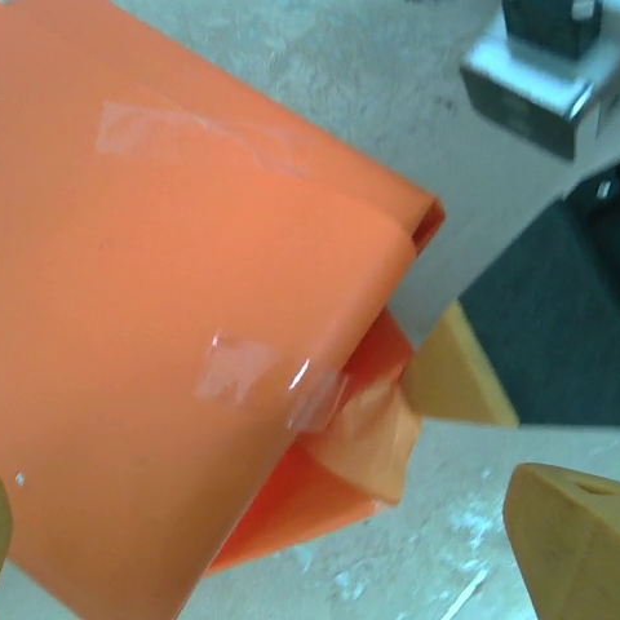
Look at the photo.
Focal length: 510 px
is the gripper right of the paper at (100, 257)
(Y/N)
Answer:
Y
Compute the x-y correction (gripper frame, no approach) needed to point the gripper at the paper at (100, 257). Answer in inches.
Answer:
Go 1.7 inches left and 0.9 inches up.
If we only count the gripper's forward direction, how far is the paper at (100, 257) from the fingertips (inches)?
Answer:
That'd be 2.5 inches.
